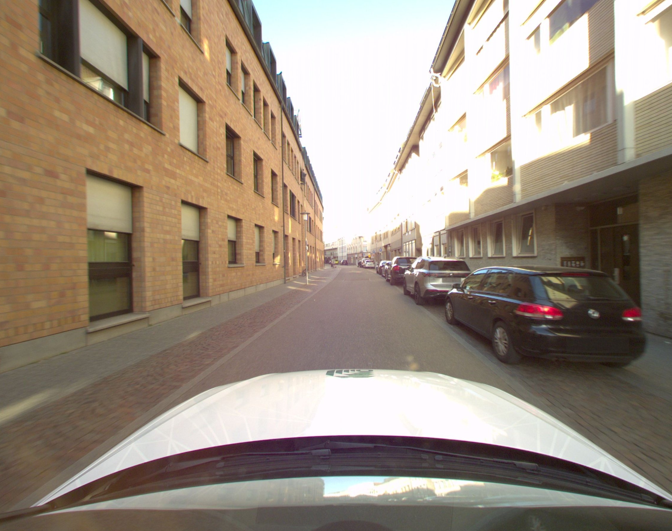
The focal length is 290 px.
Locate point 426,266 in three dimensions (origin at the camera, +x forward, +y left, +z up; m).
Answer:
(9.29, -2.97, -0.02)

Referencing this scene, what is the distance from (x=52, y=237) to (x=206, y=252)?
5170 millimetres

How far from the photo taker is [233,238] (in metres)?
13.0

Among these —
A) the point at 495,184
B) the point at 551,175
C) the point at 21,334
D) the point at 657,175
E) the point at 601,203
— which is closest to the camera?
the point at 21,334

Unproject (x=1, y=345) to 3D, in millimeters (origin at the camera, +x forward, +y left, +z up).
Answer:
(4578, 5063, -1197)

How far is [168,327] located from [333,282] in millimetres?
12077

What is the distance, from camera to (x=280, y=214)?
1994 cm

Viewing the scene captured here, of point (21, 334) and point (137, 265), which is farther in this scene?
point (137, 265)

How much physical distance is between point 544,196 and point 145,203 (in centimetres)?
1040

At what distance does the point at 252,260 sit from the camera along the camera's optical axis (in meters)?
14.5

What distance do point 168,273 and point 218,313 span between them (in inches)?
73.9

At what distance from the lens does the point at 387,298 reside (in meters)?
10.8

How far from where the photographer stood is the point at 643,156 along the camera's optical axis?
4705 millimetres

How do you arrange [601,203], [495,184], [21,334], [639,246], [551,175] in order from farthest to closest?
[495,184] > [601,203] > [551,175] > [639,246] > [21,334]

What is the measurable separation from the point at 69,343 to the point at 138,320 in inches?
64.9

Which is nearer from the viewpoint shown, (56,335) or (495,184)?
(56,335)

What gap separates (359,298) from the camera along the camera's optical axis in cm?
1078

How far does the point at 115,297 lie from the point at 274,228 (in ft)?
37.8

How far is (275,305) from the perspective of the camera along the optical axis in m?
10.3

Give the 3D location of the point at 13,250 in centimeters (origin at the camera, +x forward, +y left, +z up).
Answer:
(473, 508, 24)

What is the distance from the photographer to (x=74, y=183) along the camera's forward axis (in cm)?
568

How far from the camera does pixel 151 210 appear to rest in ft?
25.3

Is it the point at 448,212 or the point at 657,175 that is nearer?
the point at 657,175
